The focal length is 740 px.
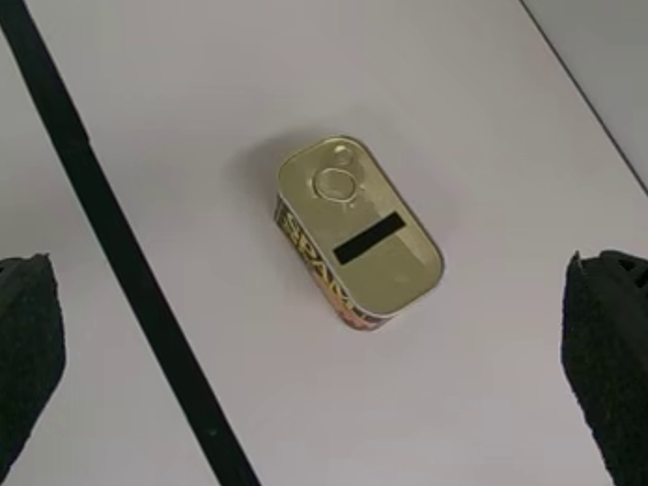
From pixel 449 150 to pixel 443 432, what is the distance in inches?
6.77

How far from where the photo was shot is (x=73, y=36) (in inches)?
17.58

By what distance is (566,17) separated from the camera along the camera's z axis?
1.555ft

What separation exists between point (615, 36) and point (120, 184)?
1.022 feet

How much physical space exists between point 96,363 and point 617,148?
350 millimetres

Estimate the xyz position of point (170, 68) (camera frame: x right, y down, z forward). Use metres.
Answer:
(-0.092, -0.106, 0.449)

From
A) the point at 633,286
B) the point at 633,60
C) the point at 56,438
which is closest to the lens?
the point at 633,286

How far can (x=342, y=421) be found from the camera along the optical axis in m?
0.399

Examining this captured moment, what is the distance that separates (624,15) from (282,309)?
10.60 inches

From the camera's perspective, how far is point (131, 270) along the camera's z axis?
0.408 m

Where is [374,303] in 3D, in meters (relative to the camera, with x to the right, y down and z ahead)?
(0.026, 0.030, 0.371)

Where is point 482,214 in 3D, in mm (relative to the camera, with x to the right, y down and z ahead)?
(98, -18, 447)

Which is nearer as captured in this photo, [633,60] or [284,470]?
[284,470]

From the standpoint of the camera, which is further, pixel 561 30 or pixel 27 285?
pixel 561 30

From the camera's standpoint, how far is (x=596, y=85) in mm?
474

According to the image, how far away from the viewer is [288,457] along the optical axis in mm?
389

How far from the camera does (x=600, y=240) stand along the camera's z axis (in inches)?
17.85

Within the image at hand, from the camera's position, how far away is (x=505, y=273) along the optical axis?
1.436 feet

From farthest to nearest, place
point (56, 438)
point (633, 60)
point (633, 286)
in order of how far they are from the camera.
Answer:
point (633, 60) > point (56, 438) > point (633, 286)

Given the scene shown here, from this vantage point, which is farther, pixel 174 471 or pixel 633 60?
pixel 633 60

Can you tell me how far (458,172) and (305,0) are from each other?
5.94 inches

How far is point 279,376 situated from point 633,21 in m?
0.294

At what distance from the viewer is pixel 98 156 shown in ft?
1.396
